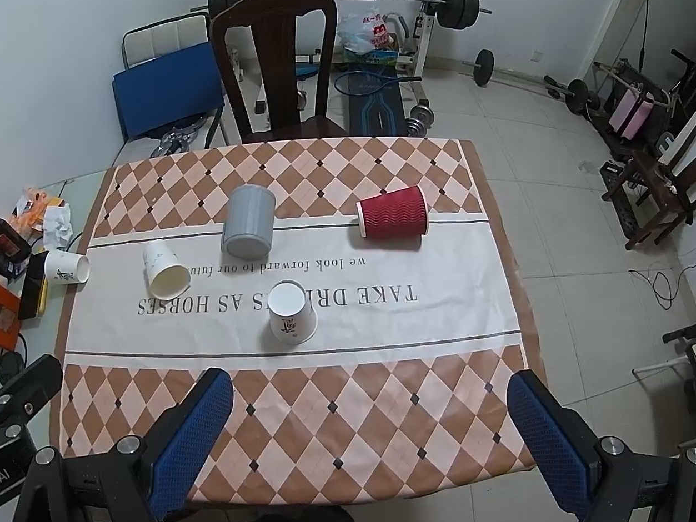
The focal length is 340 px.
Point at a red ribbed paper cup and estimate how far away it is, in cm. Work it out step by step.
Position in the image: (391, 215)
Edge pixels: (359, 219), (427, 209)
Apparent size = √((427 − 359)² + (219 − 209)²) = 69 px
True size ≈ 11.5 cm
Depth = focal length × true size ÷ apparent size = 340 × 11.5 ÷ 69 = 56.7 cm
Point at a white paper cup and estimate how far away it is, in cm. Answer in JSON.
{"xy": [166, 275], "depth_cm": 49.8}
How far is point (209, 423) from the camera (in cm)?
9.5
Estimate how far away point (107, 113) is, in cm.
94.7
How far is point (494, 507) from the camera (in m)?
0.992
